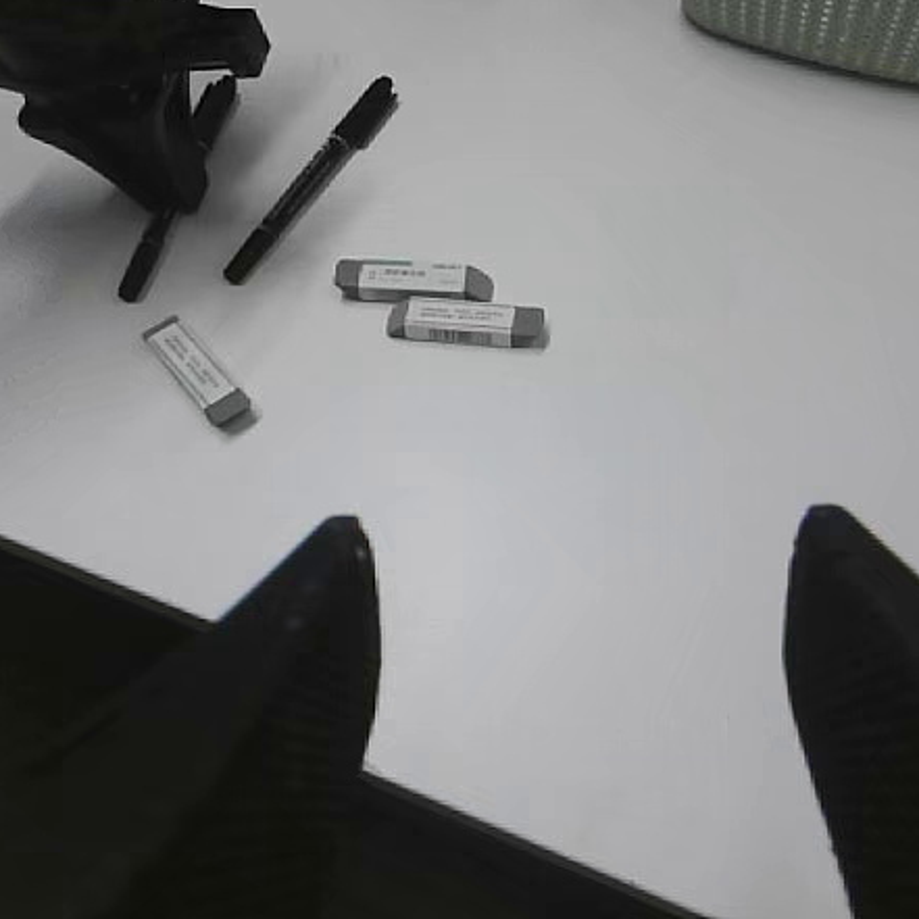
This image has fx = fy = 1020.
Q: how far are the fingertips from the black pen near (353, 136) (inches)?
15.4
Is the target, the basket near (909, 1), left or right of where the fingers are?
right
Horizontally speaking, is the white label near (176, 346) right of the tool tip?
No.
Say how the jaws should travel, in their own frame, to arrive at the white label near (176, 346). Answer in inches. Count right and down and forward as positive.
[-6.0, 3.1, 10.5]
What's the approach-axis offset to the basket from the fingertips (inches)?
15.8
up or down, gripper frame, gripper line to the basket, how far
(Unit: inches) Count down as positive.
-1.4
